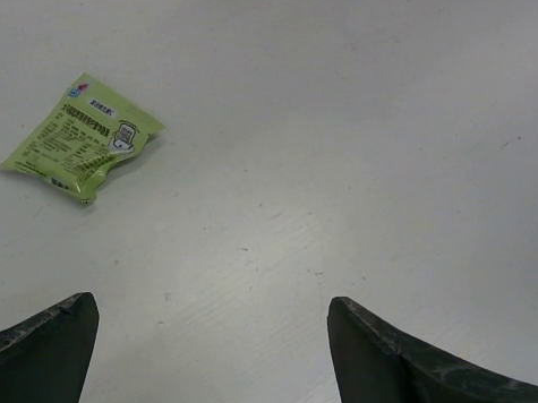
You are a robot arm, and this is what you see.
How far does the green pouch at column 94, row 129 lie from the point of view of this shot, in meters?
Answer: I'd say 0.345 meters.
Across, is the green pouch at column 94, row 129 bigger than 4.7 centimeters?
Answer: yes
